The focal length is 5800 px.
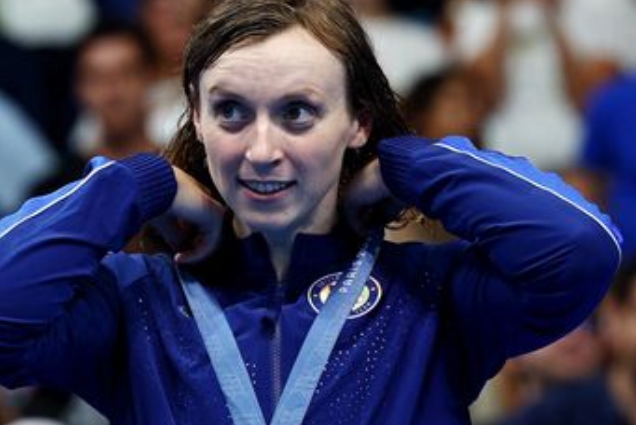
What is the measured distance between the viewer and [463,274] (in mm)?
8310

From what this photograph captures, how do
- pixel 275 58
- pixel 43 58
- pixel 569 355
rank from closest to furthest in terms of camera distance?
pixel 275 58
pixel 569 355
pixel 43 58

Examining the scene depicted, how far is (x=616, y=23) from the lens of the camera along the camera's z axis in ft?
73.8

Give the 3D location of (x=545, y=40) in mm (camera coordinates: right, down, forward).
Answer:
(856, -649, 21822)

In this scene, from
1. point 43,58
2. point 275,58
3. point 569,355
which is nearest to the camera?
point 275,58

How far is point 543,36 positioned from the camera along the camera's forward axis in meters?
21.8

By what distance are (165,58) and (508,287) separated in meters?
13.5

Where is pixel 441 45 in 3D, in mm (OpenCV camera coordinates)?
(480, -651, 22612)

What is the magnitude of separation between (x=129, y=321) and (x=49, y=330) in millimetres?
218

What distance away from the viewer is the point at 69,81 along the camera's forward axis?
73.1ft

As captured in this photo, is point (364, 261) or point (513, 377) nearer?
point (364, 261)

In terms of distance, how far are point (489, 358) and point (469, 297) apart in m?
0.10

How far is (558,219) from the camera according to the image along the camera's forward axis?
805 cm

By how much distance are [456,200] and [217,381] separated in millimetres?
421

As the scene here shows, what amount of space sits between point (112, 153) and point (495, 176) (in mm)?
11541

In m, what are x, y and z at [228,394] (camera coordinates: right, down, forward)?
(-0.13, 0.25, 8.11)

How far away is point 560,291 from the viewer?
8031 millimetres

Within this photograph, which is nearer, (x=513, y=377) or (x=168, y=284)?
(x=168, y=284)

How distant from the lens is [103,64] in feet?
66.0

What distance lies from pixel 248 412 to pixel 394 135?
2.16ft

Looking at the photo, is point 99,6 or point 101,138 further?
point 99,6

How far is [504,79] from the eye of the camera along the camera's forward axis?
21552 mm

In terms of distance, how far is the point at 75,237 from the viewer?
820 cm
